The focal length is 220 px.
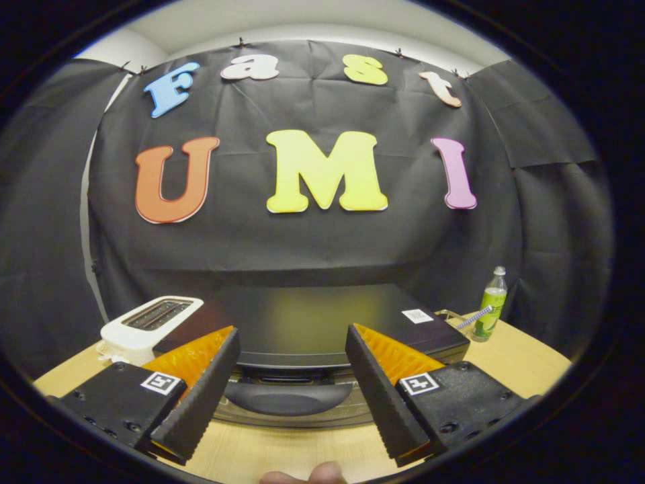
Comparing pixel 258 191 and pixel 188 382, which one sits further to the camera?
pixel 258 191

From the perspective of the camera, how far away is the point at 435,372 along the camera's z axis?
0.069 meters

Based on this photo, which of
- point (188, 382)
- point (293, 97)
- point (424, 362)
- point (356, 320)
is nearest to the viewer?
point (188, 382)

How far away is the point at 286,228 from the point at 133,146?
681 mm

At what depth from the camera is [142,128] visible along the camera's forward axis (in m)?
0.468

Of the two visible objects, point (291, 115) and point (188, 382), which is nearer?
point (188, 382)

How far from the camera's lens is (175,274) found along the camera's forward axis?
0.504 m

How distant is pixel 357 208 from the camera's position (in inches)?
22.58

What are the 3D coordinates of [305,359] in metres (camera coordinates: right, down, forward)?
(-0.012, 0.119, 0.164)

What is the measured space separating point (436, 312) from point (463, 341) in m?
0.520

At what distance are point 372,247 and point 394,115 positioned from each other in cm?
55.3

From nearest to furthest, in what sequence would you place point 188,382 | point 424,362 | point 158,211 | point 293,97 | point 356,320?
point 188,382, point 424,362, point 356,320, point 158,211, point 293,97

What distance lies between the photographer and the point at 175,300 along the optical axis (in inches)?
14.20

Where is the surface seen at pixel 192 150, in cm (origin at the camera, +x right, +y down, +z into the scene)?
(-38.5, -32.8, 51.3)

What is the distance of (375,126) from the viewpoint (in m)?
0.606

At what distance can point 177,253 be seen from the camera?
19.89 inches

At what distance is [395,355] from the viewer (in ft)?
0.332

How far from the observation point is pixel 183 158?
51.0cm

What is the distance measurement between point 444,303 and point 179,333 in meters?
0.729

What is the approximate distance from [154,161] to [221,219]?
352mm

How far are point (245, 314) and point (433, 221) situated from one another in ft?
1.904

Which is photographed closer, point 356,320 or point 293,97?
point 356,320

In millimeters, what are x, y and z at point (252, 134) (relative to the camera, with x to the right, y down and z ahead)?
(-200, -374, 550)
